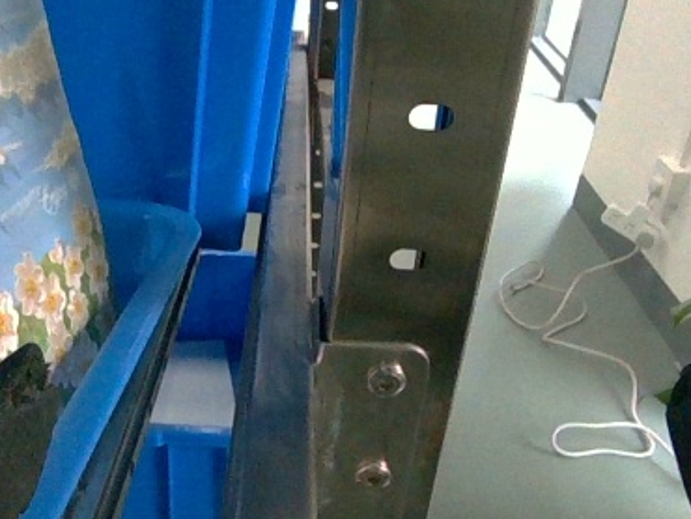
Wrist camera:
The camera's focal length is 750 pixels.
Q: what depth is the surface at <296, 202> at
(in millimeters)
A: 401 mm
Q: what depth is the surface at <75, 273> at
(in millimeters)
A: 268 mm
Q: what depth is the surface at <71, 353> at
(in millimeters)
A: 260 mm
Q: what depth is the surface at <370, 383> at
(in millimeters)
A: 266 mm
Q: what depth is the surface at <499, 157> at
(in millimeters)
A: 223 mm
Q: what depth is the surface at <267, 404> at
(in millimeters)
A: 245 mm
